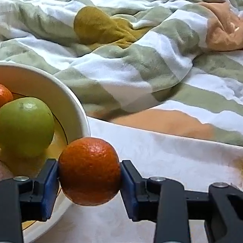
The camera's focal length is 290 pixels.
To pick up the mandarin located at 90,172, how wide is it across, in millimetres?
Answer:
Approx. 26 mm.
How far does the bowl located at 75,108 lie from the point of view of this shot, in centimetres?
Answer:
Approx. 23.8 cm.
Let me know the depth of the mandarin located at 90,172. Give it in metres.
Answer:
Approx. 0.116 m.
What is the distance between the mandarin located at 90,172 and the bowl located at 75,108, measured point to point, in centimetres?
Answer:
Approx. 12.4 cm.
